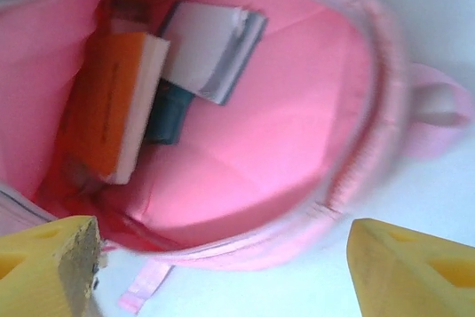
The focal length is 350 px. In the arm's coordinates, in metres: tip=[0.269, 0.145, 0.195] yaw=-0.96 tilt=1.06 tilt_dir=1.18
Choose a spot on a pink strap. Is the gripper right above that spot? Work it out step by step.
Pink strap: pixel (430, 136)
Going straight down, the gripper lands at: (427, 239)
Offset right in the picture ≈ 0.014 m
Offset up in the picture ≈ 0.065 m
Picture right, in the arm's axes = (cos(yaw), sin(yaw)) = (cos(-0.96), sin(-0.96)) = (0.574, -0.819)
Picture up, in the arm's axes = (-sin(yaw), cos(yaw)) = (0.819, 0.574)
Move = offset right × picture right + offset up × picture up = 0.014 × (0.574, -0.819) + 0.065 × (0.819, 0.574) = (0.061, 0.026) m
New position = tip + move = (0.269, 0.145) + (0.061, 0.026) = (0.330, 0.171) m
Length of the move = √(0.061² + 0.026²) = 0.066 m
Lined up (within 0.02 m)? 0.066 ≥ 0.02, so no
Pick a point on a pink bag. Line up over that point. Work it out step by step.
Pink bag: pixel (266, 168)
Going straight down, the gripper lands at: (427, 239)
Offset right in the picture ≈ -0.107 m
Offset up in the picture ≈ 0.057 m
Picture right, in the arm's axes = (cos(yaw), sin(yaw)) = (cos(-0.96), sin(-0.96)) = (0.574, -0.819)
Picture up, in the arm's axes = (-sin(yaw), cos(yaw)) = (0.819, 0.574)
Move = offset right × picture right + offset up × picture up = -0.107 × (0.574, -0.819) + 0.057 × (0.819, 0.574) = (-0.015, 0.120) m
New position = tip + move = (0.269, 0.145) + (-0.015, 0.120) = (0.254, 0.265) m
Length of the move = √((-0.015)² + 0.120²) = 0.121 m
Lined up before the move (within 0.02 m)? 0.121 ≥ 0.02, so no
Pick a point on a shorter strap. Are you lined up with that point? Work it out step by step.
Shorter strap: pixel (154, 273)
Going straight down, the gripper lands at: (427, 239)
Offset right in the picture ≈ -0.282 m
Offset up in the picture ≈ -0.036 m
Picture right, in the arm's axes = (cos(yaw), sin(yaw)) = (cos(-0.96), sin(-0.96)) = (0.574, -0.819)
Picture up, in the arm's axes = (-sin(yaw), cos(yaw)) = (0.819, 0.574)
Move = offset right × picture right + offset up × picture up = -0.282 × (0.574, -0.819) + (-0.036) × (0.819, 0.574) = (-0.191, 0.210) m
New position = tip + move = (0.269, 0.145) + (-0.191, 0.210) = (0.078, 0.355) m
Length of the move = √((-0.191)² + 0.210²) = 0.284 m
Lined up (within 0.02 m)? 0.284 ≥ 0.02, so no
